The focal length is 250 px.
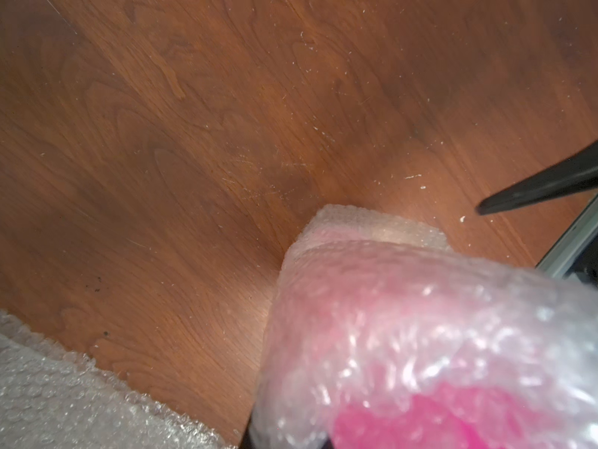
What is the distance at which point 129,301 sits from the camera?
19.5 centimetres

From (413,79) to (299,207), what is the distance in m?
0.157

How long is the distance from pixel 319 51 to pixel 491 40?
180mm

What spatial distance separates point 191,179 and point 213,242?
2.05 inches

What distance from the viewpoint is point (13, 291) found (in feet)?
0.581

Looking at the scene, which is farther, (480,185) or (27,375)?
(480,185)

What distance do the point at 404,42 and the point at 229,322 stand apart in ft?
0.938

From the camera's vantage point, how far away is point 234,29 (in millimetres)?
207

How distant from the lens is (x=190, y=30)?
7.86 inches

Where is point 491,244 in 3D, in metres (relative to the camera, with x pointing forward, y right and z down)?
(0.275, 0.202, 0.020)

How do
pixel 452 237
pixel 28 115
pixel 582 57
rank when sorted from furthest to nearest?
pixel 582 57 > pixel 452 237 > pixel 28 115

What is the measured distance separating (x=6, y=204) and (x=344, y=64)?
0.941ft

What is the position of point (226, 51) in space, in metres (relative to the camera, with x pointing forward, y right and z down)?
(0.206, -0.060, -0.132)

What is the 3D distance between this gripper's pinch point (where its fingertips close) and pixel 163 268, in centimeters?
15.2

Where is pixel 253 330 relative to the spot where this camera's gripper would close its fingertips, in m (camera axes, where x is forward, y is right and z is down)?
(0.125, -0.037, 0.035)

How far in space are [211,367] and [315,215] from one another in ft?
0.503

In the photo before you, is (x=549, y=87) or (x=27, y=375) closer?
(x=27, y=375)

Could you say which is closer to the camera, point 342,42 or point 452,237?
point 342,42

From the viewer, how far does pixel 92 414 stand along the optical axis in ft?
0.623

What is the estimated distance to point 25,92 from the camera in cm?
17.6

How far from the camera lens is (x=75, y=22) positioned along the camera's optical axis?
0.596ft

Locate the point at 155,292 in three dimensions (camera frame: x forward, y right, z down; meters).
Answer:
(0.200, -0.118, 0.052)

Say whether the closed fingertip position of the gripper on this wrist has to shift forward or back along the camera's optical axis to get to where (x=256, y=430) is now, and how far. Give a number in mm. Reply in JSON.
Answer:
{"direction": "back", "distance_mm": 31}

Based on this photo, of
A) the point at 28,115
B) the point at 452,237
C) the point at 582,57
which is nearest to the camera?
the point at 28,115

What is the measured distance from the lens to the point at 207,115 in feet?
0.671

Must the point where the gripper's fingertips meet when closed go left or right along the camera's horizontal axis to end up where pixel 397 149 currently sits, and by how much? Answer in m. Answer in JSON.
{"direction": "right", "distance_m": 0.097}

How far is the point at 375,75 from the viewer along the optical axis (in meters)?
0.236
